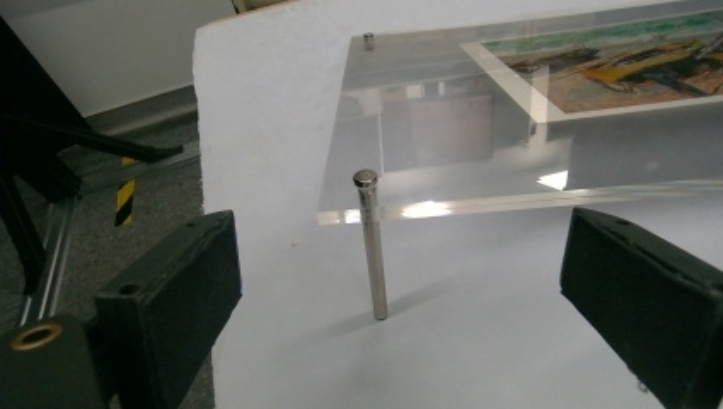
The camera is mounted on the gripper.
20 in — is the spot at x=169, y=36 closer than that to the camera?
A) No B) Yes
A)
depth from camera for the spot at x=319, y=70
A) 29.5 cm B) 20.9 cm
A)
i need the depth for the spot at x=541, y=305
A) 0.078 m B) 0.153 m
B)
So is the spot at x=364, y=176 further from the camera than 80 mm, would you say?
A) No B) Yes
B)
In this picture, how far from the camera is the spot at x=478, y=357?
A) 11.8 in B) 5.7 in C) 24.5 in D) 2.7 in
B)
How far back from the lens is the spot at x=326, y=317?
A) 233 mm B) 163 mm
B)
